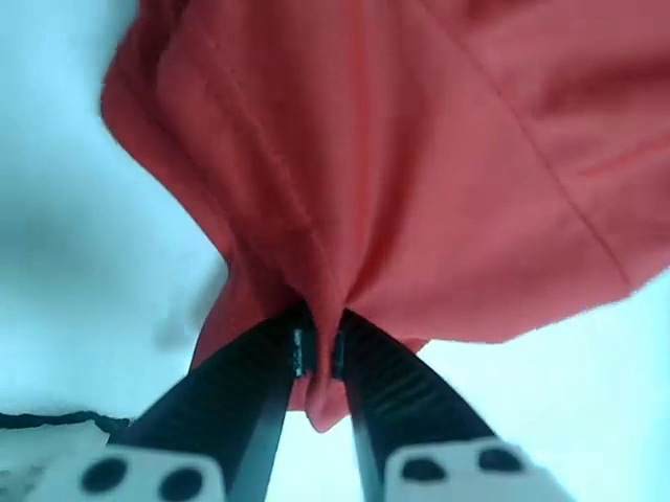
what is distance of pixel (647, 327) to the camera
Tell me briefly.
Seen from the camera, pixel (647, 327) lies at a depth of 166 millimetres.
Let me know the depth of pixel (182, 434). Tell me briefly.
Pixel (182, 434) appears at a camera distance of 85 millimetres.
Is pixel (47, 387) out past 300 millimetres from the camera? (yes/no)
no
